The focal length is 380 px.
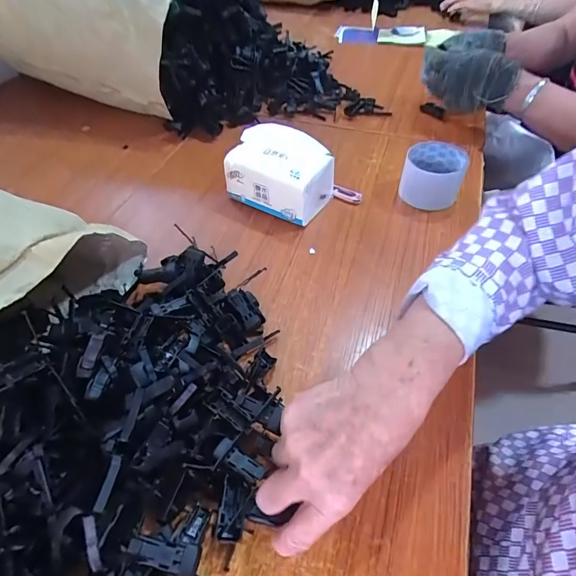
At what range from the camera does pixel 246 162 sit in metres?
0.508

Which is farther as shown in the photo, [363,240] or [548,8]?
[548,8]

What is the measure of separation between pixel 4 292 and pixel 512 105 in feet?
2.383

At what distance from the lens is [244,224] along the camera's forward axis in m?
0.540

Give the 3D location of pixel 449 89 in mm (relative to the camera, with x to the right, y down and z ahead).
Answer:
(264, -325, 628)

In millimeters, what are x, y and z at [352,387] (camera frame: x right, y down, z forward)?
(45, 69, 266)

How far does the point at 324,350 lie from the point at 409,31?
986mm

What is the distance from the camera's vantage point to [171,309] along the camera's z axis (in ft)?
1.331

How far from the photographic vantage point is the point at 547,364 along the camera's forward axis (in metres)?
1.016

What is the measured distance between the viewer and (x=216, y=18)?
667 millimetres

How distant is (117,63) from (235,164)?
281mm

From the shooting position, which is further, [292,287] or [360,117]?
[360,117]

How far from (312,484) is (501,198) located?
278 mm

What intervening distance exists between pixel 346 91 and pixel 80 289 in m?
0.606

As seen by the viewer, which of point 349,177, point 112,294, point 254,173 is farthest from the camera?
point 349,177

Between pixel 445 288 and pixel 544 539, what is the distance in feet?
0.619

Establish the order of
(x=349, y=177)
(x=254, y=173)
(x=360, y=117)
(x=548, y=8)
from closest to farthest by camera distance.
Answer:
1. (x=254, y=173)
2. (x=349, y=177)
3. (x=360, y=117)
4. (x=548, y=8)

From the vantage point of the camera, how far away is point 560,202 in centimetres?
28.6

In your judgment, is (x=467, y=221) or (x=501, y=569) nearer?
(x=501, y=569)

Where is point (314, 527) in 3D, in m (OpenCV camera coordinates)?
(0.018, 0.159, 0.255)

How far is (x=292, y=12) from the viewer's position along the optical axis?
1187mm

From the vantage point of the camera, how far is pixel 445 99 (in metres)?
0.647

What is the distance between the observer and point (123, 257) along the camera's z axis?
1.575 ft
